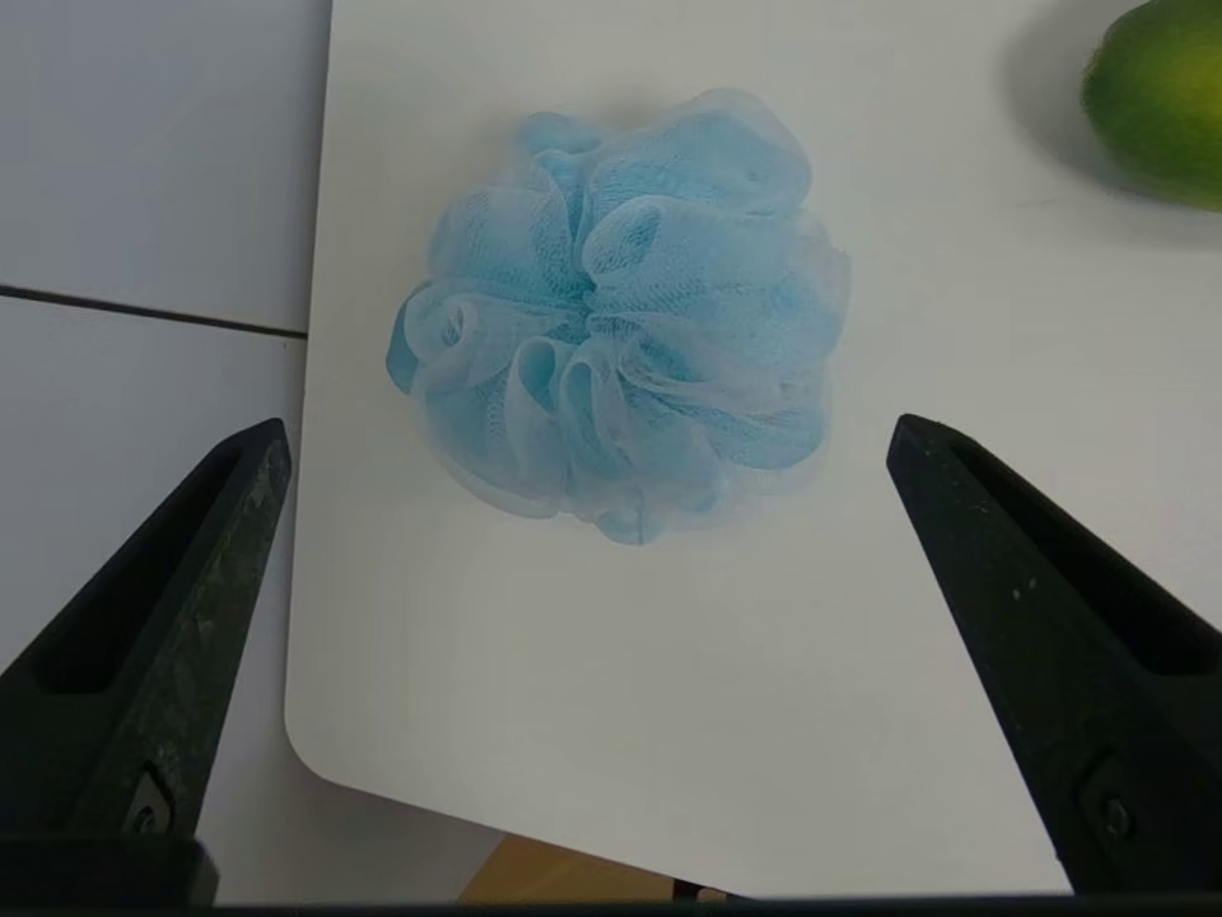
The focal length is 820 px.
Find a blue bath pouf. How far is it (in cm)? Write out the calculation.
Pixel: (618, 320)
Opposite edges: (429, 429), (805, 207)
Size in pixels = sqrt((805 - 429)^2 + (429 - 207)^2) = 437 px
Actual size: about 12.0 cm
Depth = focal length * actual size / size in pixels = 820 * 12.0 / 437 = 22.5 cm
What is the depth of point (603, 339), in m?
0.214
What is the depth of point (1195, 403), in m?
0.257
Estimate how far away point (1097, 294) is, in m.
0.264
